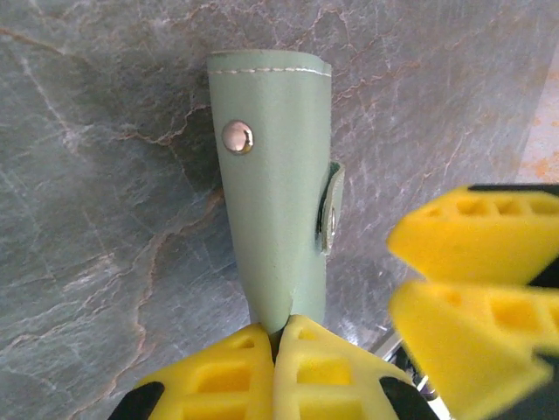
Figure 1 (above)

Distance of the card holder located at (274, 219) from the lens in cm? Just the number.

7.5

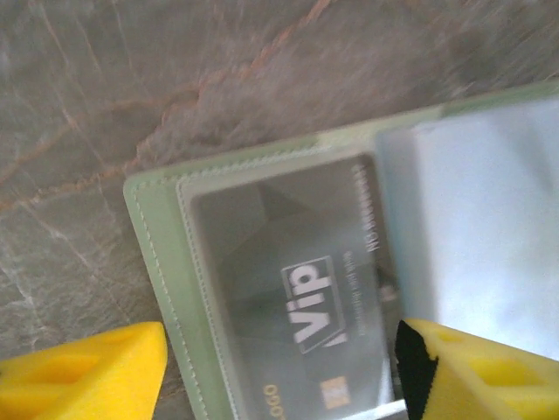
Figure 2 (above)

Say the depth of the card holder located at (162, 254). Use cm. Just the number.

10.7

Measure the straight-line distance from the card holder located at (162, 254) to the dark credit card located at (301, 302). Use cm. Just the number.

4.8

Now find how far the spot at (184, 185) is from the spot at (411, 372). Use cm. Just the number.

8.0

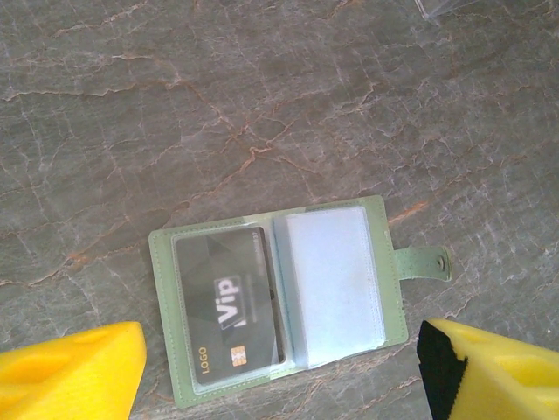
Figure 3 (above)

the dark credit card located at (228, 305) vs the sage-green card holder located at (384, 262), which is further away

sage-green card holder

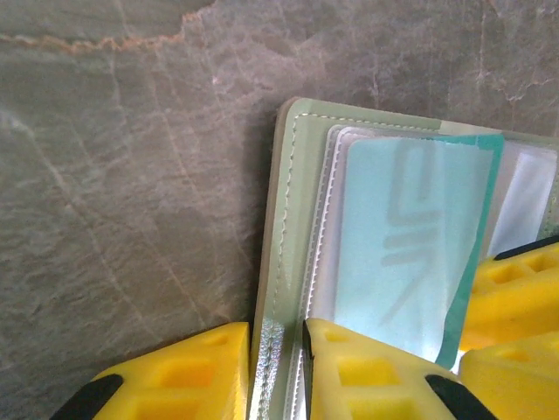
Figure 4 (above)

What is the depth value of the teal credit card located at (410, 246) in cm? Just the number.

10.4

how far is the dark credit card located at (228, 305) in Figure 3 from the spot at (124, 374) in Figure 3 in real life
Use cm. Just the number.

12.3

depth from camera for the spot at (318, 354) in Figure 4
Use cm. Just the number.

7.1

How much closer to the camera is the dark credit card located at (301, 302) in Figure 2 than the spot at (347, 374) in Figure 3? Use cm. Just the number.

11.5

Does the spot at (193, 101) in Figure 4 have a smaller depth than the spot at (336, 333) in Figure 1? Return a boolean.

true

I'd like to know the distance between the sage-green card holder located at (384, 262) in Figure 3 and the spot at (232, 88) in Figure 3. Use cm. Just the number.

15.7

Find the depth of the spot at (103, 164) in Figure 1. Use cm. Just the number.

9.5

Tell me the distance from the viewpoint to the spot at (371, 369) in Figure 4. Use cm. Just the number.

7.0

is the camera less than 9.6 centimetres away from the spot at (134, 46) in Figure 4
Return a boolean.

true

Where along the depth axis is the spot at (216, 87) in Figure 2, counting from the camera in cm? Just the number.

10.2

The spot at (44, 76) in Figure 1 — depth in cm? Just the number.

7.9

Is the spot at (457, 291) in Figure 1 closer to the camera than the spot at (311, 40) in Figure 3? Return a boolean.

true

